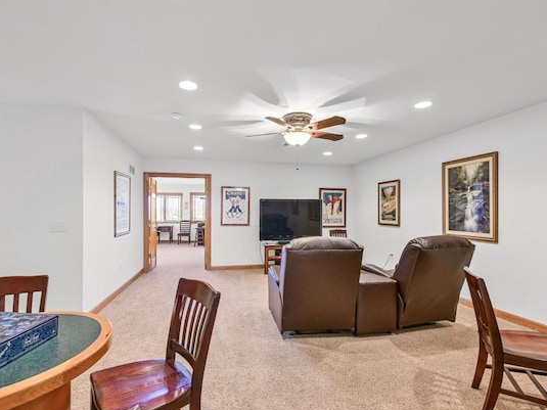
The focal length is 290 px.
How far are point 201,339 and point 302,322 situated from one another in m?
1.80

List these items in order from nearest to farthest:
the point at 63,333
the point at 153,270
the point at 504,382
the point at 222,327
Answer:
the point at 63,333
the point at 504,382
the point at 222,327
the point at 153,270

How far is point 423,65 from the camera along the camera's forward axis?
2.33 m

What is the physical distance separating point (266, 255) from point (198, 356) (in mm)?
4553

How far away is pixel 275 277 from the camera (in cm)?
322

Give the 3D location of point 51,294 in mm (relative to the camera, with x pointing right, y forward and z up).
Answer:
(-2354, 2970, -951)

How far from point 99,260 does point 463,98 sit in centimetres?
452

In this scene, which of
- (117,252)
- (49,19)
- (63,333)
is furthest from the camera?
(117,252)

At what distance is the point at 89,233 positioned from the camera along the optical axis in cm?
320

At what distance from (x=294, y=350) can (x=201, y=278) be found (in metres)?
3.08

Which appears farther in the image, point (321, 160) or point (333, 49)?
point (321, 160)

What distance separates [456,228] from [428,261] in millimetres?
1744

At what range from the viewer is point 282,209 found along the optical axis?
20.6 ft

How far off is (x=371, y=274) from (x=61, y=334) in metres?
2.92

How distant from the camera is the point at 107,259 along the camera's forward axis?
384 centimetres

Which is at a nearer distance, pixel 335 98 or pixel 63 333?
pixel 63 333

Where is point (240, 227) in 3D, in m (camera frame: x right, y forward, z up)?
(-0.74, 6.35, -0.49)

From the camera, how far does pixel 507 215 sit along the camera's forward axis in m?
3.53

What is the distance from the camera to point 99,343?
44.3 inches

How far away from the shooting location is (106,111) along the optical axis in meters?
3.19

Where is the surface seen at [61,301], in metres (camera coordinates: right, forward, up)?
(-2.26, 2.99, -1.02)

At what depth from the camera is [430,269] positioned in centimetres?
291

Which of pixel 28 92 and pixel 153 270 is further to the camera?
pixel 153 270
